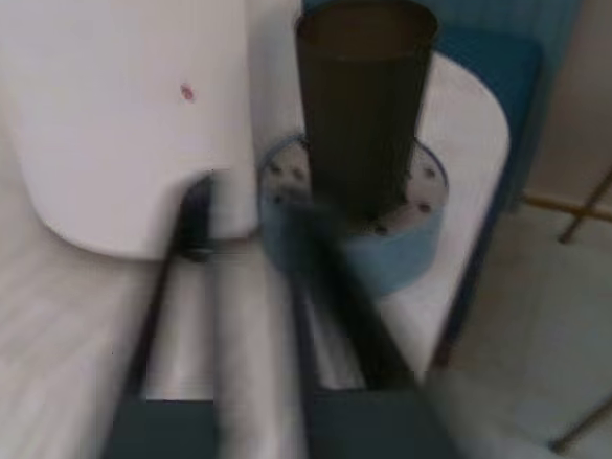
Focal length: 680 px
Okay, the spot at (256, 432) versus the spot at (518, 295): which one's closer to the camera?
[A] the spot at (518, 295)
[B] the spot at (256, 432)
B
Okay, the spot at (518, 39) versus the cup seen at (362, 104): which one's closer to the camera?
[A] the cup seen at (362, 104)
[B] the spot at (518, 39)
A
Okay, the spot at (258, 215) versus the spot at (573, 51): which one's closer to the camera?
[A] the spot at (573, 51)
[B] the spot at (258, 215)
B
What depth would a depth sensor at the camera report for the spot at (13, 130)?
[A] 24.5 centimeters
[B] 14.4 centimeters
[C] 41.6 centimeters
C
